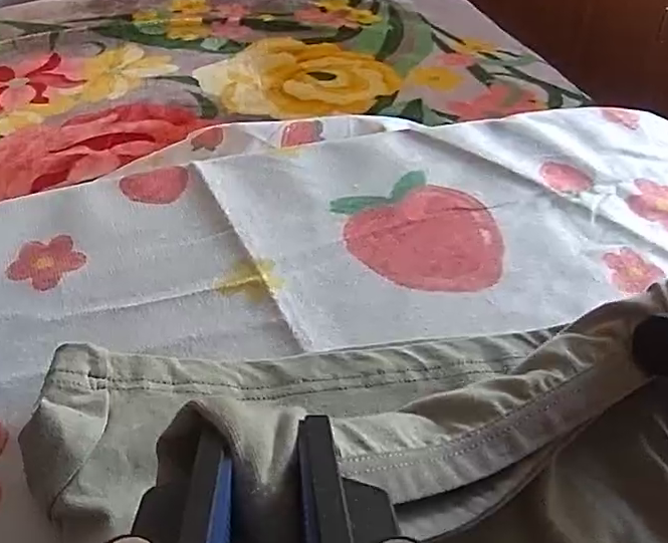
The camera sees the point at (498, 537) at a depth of 5.9 inches.
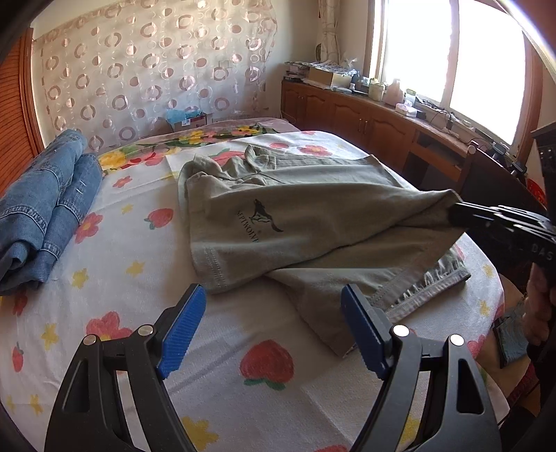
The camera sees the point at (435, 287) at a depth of 6.1 inches.
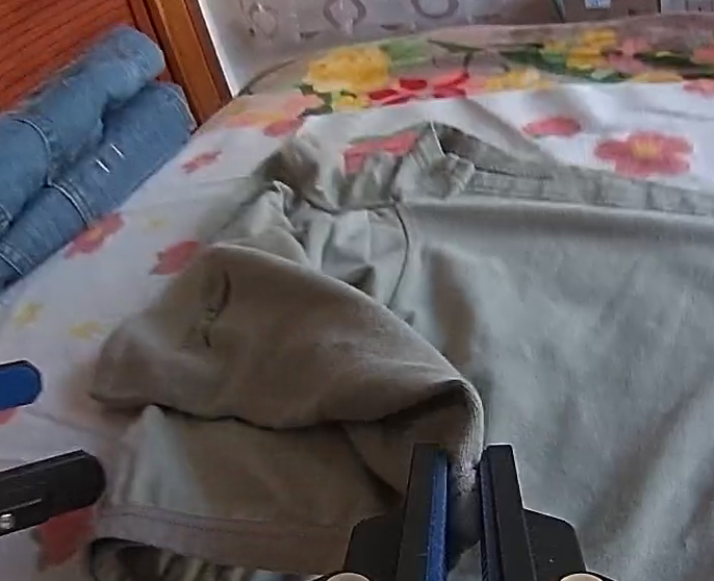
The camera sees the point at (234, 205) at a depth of 16.4 inches.
